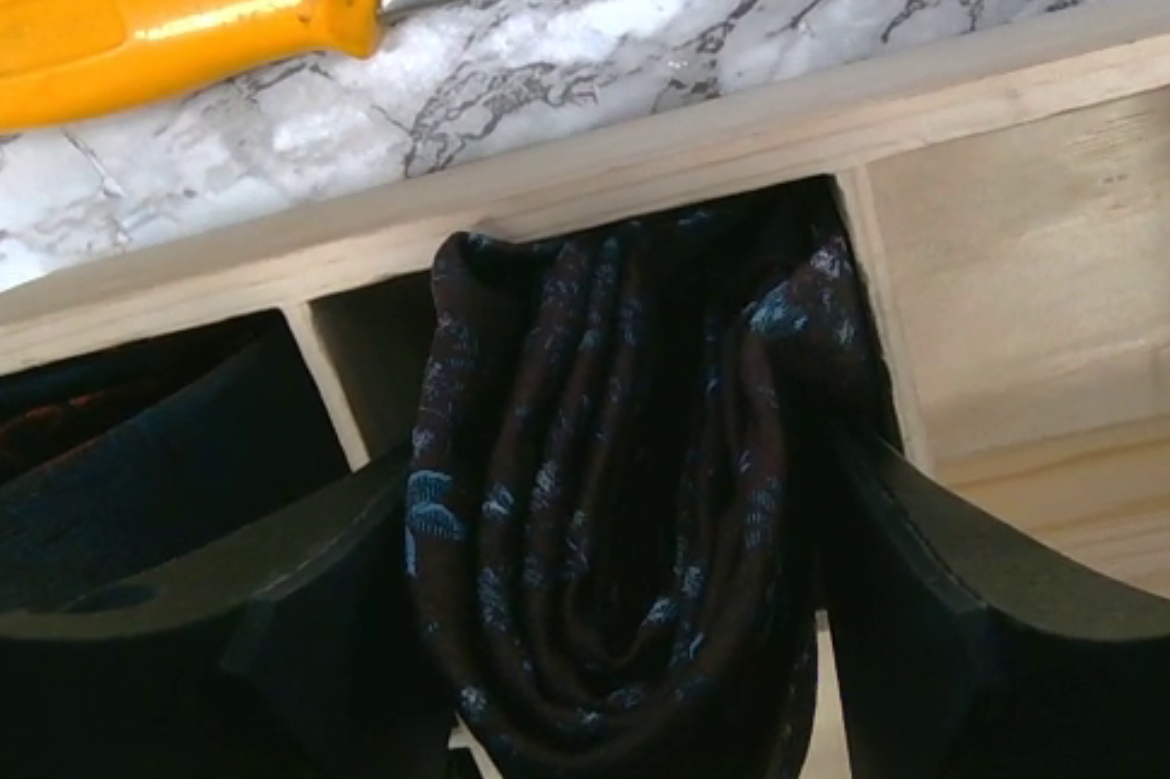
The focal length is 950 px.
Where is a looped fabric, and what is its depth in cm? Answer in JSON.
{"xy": [628, 382], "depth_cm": 11.6}
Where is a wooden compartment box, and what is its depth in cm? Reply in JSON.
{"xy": [1154, 218], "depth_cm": 16.8}
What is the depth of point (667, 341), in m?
0.122
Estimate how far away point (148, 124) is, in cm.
17.2
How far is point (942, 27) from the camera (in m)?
0.159
